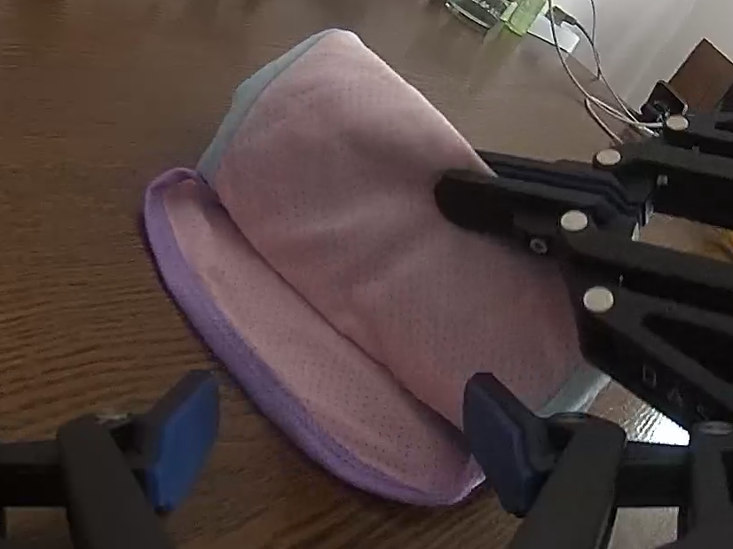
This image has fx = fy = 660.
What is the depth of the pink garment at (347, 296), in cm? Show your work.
True size ~ 9.6 cm
Edges: (253, 395), (479, 159)
Apparent size = sqrt((479 - 253)**2 + (395 - 159)**2) = 327 px
Depth = focal length * true size / apparent size = 660 * 9.6 / 327 = 19.4 cm
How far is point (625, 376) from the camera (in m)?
0.137
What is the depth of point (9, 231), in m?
0.181
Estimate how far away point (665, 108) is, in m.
0.889
